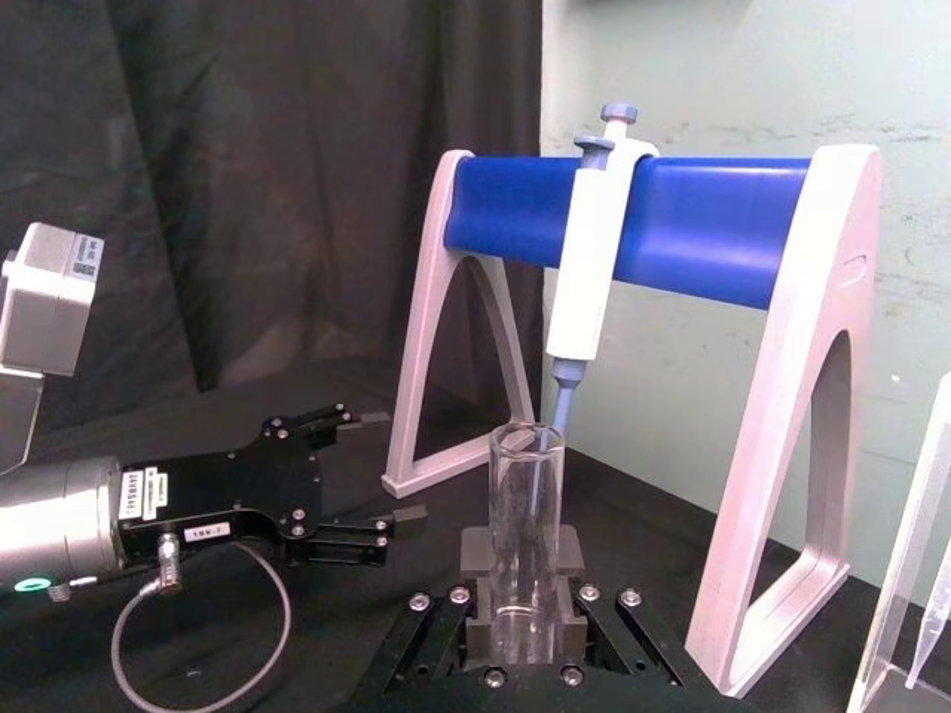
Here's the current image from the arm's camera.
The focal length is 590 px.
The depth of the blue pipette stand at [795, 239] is twenty-five centimetres.
